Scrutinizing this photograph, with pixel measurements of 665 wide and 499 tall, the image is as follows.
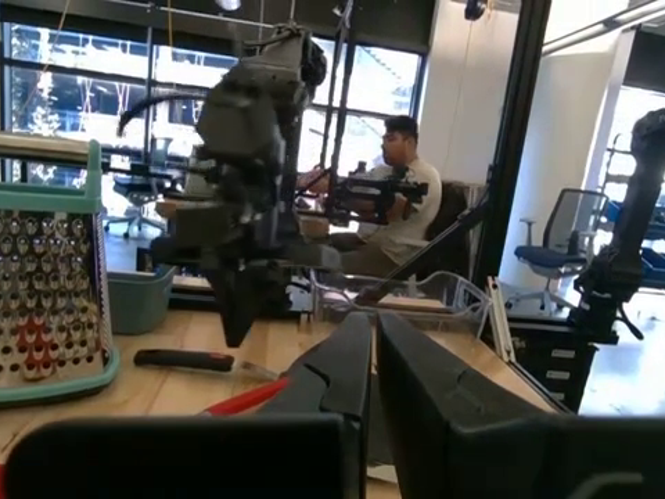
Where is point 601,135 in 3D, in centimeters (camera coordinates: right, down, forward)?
(235.3, -99.8, 388.9)

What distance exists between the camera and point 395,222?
7.022ft

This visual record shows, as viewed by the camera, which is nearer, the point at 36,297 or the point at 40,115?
the point at 36,297

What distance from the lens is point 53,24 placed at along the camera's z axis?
4.262m

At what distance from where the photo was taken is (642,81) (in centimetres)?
444.1

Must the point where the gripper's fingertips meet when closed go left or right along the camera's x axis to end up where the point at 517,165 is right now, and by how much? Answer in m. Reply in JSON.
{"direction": "right", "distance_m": 0.297}

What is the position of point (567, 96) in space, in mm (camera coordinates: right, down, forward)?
(2111, -1377, 4012)

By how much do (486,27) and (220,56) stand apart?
2630 millimetres

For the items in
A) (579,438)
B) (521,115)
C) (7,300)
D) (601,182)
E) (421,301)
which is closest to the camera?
(579,438)

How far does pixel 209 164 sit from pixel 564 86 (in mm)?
4488

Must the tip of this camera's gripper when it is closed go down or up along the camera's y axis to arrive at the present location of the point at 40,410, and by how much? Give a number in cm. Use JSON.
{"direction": "down", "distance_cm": 13.4}

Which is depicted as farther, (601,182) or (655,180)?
(601,182)

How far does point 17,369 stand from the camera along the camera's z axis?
420 millimetres

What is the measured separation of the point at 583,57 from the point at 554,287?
6.707 ft

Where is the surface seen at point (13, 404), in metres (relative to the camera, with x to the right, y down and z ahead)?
(-0.305, 0.148, 0.424)

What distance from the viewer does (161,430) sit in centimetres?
3.5

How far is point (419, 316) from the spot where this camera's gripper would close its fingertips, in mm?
668

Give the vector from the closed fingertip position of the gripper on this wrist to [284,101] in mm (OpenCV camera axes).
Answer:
(-56, -159, 316)

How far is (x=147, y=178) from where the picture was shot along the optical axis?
4.501m

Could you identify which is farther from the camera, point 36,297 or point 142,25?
point 142,25

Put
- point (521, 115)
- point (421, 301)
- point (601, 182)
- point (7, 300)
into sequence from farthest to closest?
point (601, 182) > point (421, 301) > point (521, 115) > point (7, 300)

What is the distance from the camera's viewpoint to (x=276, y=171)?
1.348 ft

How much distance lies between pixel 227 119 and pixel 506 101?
54.2cm

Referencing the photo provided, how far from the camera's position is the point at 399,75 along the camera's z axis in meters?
4.429

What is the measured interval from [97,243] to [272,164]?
0.203 meters

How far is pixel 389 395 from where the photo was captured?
0.087 meters

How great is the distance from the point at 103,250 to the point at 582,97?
174.84 inches
